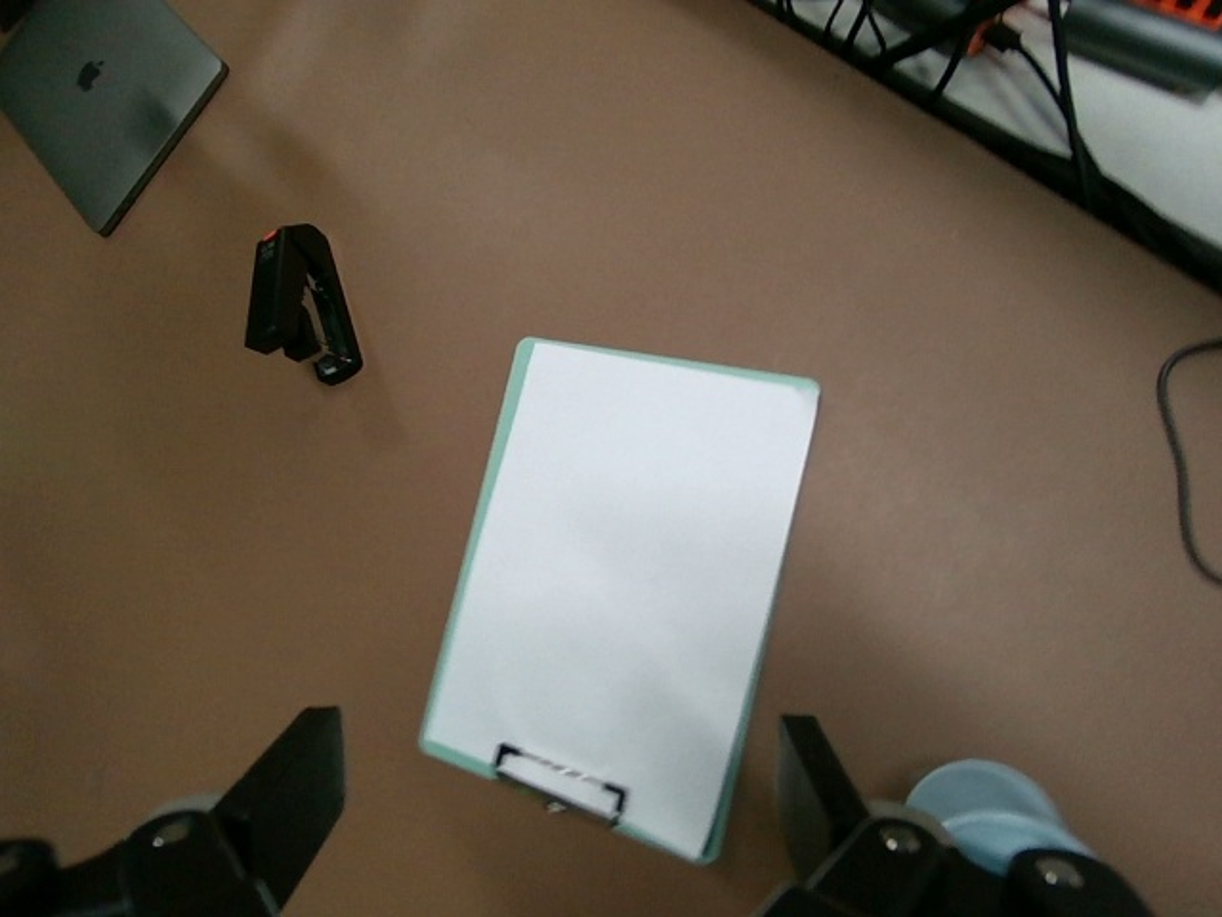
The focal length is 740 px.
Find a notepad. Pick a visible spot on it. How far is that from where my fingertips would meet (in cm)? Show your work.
Where the fingertips would meet: pixel (566, 730), depth ≈ 16.4 cm
Notepad: pixel (608, 629), depth ≈ 49.3 cm
Forward = object depth - fingertip depth = 49.3 - 16.4 = 32.9 cm
Right of the fingertips ≈ 0.6 cm
Down from the fingertips ≈ 5.2 cm
Straight-line distance = sqrt(forward^2 + right^2 + down^2) = sqrt(32.9^2 + 0.6^2 + 5.2^2) = 33.3 cm
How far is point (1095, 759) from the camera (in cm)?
39.1
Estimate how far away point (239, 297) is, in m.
0.660
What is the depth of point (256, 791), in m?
0.117
